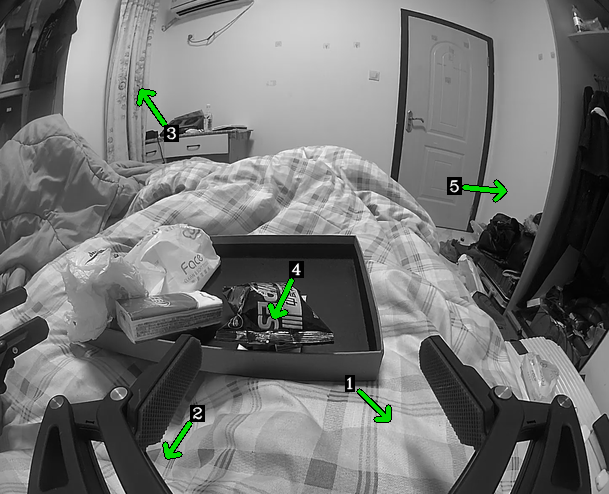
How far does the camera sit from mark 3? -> Roughly 1519 millimetres
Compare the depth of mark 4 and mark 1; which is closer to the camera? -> Mark 1
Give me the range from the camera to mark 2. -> Roughly 116 millimetres
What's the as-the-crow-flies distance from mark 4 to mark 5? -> Roughly 2293 millimetres
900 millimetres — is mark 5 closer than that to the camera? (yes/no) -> No
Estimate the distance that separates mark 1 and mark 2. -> Roughly 155 millimetres
